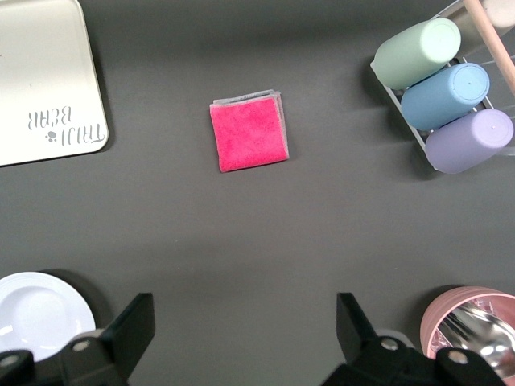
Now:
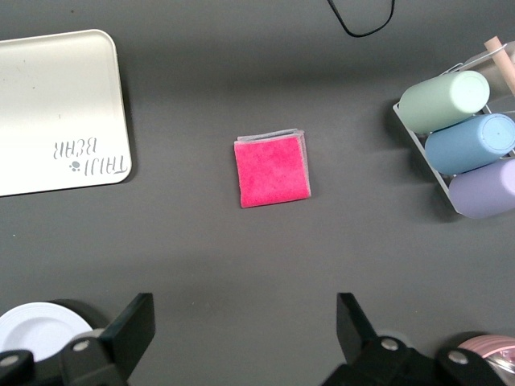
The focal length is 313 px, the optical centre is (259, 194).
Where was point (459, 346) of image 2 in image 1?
[436, 298]
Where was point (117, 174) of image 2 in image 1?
[94, 143]
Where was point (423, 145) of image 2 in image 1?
[400, 102]
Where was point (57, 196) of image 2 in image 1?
[36, 168]
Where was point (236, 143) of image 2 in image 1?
[211, 106]
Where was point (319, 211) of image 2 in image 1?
[298, 173]
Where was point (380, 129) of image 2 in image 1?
[357, 88]
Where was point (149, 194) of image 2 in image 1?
[128, 162]
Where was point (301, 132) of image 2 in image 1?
[277, 93]
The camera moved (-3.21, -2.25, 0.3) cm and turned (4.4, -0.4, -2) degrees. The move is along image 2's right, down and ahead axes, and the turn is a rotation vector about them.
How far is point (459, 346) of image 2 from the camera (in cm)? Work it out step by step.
Match in image 1: (436, 298)
Lens distortion: small
With the camera's turn undone = (436, 298) rotated by (-4.4, 0.4, 2) degrees = (440, 332)
Disparity in x = 440 - 459 = -19 px
Pixels from centre = 440 - 259 = 181 px
Depth = (focal length * move right - pixels from centre * move ahead) / disparity = (313 * (-3.21) - 181 * 0.3) / (-19) = (-1004.73 - 54.3) / (-19) = -1059.03 / (-19) = 55.7 cm
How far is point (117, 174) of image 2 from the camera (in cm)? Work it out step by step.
Match in image 1: (94, 143)
Lens distortion: small
With the camera's turn undone = (94, 143) rotated by (-4.4, 0.4, 2) degrees = (100, 162)
Disparity in x = 100 - 117 = -17 px
Pixels from centre = 100 - 259 = -159 px
Depth = (focal length * move right - pixels from centre * move ahead) / disparity = (313 * (-3.21) - (-159) * 0.3) / (-17) = (-1004.73 - (-47.7)) / (-17) = -957.03 / (-17) = 56.3 cm
